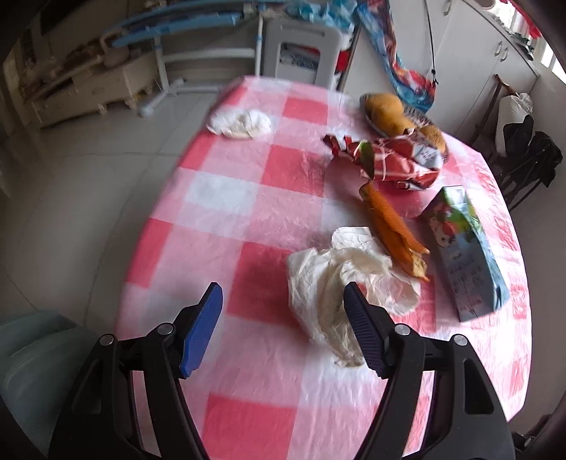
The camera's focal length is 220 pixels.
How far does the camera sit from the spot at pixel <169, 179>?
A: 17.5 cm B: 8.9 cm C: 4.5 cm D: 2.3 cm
A
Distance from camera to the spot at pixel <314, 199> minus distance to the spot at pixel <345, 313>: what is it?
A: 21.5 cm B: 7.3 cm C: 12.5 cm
B
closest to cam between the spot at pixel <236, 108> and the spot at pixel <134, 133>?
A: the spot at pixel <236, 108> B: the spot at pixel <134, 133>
A
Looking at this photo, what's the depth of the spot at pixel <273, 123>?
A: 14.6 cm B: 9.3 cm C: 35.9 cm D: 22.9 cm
D
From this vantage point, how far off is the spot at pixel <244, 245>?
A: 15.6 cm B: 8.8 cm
A
